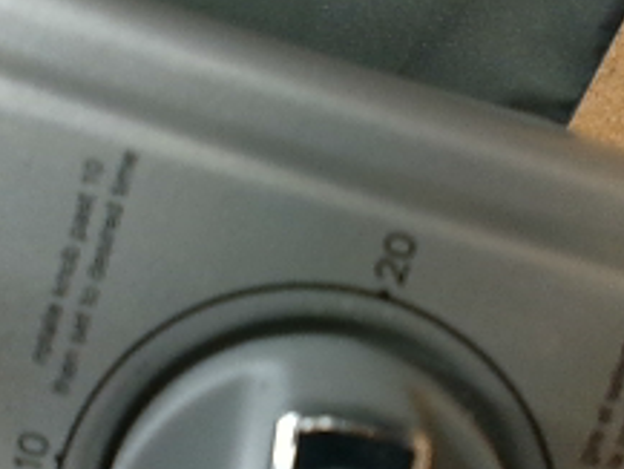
Question: Between pixel (300,153) and pixel (553,76), which is nearer the lens?
Answer: That would be pixel (300,153).

Question: How far away from the viewer does pixel (150,450) sit? I need it in meters.
Answer: 0.071 m or so.

Question: Give me the depth of pixel (271,266). I need it in meters.
Answer: The camera is 0.072 m from pixel (271,266).

Question: How far from the camera would you say pixel (248,188) is? I need it in meters.
Answer: Roughly 0.071 m.

